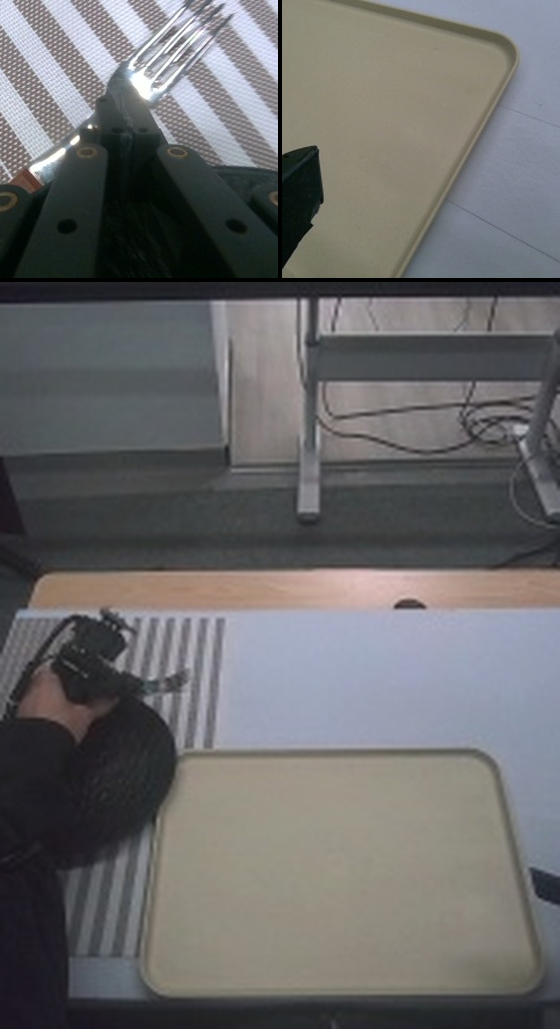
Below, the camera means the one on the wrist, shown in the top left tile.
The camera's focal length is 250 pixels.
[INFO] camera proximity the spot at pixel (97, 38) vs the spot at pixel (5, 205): the spot at pixel (5, 205)
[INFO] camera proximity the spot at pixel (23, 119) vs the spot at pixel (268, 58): the spot at pixel (23, 119)
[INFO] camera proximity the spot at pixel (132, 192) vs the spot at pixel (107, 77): the spot at pixel (132, 192)
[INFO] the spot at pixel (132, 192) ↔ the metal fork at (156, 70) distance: 0.058 meters
